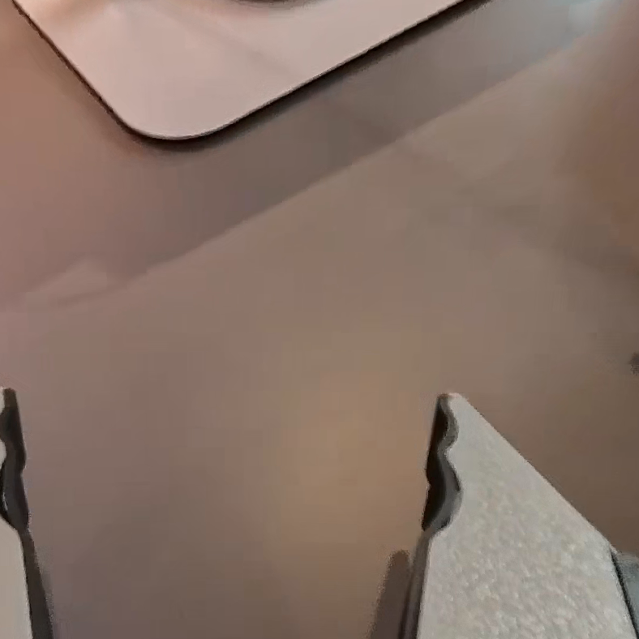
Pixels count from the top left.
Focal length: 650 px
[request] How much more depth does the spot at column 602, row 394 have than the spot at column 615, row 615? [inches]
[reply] 5.3
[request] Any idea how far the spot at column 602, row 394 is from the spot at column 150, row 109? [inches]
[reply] 7.9
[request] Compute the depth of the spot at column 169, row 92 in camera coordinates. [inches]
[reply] 11.3
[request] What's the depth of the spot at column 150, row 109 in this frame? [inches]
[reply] 11.0
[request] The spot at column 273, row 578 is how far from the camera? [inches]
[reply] 6.8
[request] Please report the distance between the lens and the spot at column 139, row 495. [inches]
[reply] 7.3
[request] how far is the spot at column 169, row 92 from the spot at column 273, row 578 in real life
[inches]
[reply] 8.1
